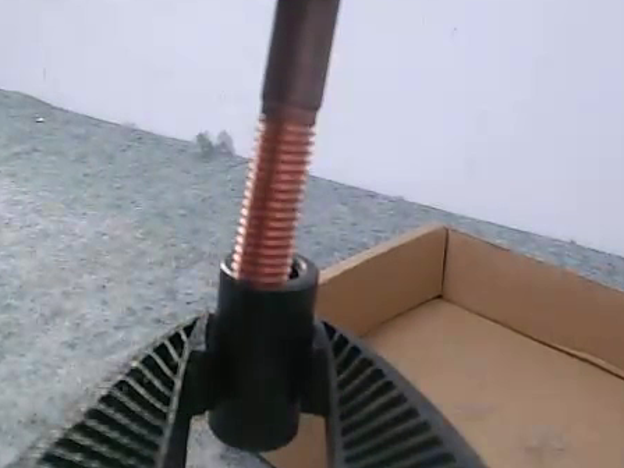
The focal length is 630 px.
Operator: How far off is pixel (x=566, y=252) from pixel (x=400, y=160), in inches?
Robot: 5.1 in
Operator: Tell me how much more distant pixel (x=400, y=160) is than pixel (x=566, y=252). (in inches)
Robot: 2.4 in
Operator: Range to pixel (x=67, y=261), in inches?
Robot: 13.2 in
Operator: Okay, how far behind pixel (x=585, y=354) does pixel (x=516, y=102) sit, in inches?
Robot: 4.9 in
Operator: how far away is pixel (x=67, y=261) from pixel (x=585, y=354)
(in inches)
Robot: 10.2 in
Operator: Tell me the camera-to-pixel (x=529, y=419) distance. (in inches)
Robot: 9.9 in
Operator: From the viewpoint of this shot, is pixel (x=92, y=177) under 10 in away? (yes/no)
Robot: no
